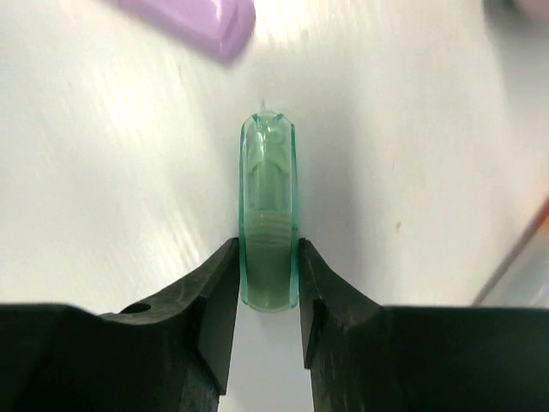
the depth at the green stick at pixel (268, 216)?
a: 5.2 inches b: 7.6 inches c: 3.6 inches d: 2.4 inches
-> a
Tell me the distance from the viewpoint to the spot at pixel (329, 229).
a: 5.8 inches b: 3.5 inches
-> a
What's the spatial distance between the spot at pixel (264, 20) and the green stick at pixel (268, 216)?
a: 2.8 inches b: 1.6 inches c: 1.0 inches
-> a
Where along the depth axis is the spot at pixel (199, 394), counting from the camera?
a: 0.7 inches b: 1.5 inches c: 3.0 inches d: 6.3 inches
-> c
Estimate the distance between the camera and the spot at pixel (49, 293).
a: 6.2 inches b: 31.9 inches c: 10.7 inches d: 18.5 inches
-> a
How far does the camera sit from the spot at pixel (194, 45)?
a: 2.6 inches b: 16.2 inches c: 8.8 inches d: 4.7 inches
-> d
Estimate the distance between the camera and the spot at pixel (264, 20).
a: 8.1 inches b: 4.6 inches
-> b
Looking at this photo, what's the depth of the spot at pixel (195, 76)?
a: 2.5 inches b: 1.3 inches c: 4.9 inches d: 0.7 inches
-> c
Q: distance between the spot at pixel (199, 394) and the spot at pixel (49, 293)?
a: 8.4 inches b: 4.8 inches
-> b
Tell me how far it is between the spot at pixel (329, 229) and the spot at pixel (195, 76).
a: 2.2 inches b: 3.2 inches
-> b
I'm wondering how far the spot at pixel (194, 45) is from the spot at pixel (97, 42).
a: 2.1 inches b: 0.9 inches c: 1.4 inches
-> c
